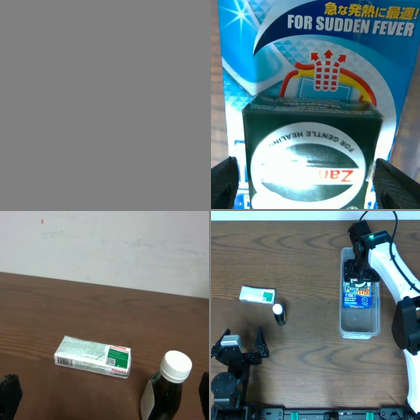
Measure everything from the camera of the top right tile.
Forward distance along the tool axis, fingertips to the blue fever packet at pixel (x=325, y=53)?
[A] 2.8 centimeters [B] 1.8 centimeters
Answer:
A
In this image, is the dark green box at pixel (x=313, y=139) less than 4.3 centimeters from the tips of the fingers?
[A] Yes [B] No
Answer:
A
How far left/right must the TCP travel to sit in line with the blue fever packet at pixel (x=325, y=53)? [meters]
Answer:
0.010 meters right
